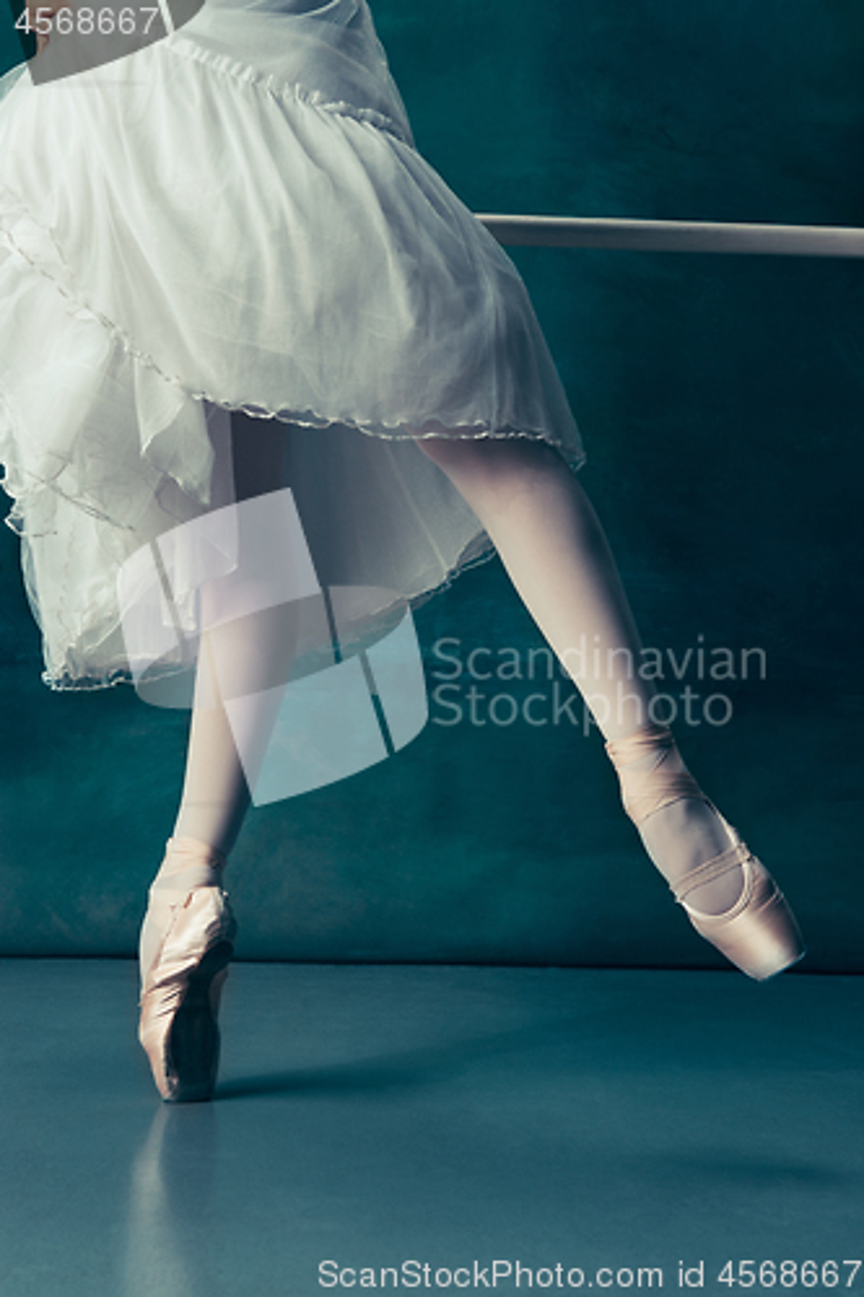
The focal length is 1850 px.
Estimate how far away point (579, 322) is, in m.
2.449
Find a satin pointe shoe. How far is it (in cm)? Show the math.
Position in the image: (188, 992)
Edge pixels: (175, 1101), (188, 841)
Apparent span = √((188 - 175)² + (1101 - 841)²) = 260 px
Physical span ≈ 25.0 cm
Depth = focal length × physical span / apparent span = 1850 × 25.0 / 260 = 177.9 cm
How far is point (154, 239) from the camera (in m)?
1.637
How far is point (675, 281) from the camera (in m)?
2.455
